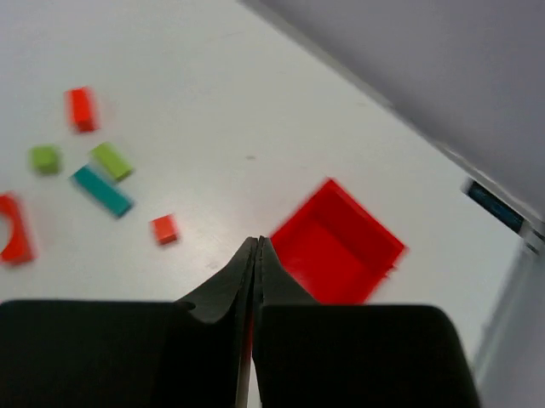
**Which is nearer to bumping into the top border of the picture: the green bar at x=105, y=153 or the small red cube at x=165, y=229?**
The green bar

**Which half of the frame is the better place to drop a tool that must not touch the green bar, left or right?**
Right

**If a horizontal line swept up the image from its bottom edge, which would it touch first, the green bar or the small red cube at x=165, y=229?**
The small red cube

